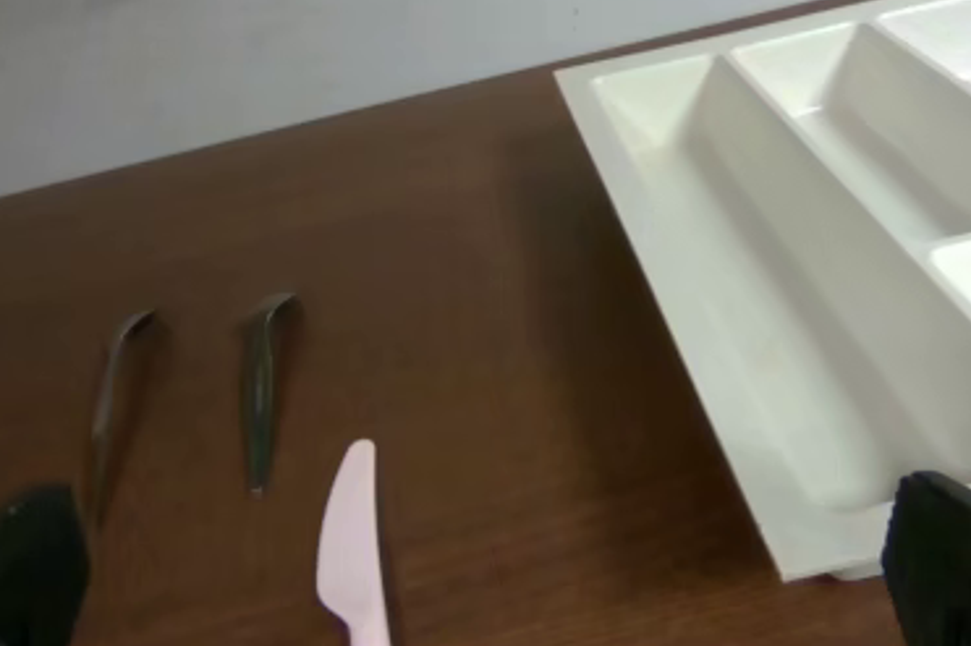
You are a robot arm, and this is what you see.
Tell me the horizontal and vertical moves to align the end effector with the pale plastic knife. Report lengths in mm.

50 to the left, 161 down

How much farther forward along the gripper's axis is the pale plastic knife than the fingertips in mm?

139

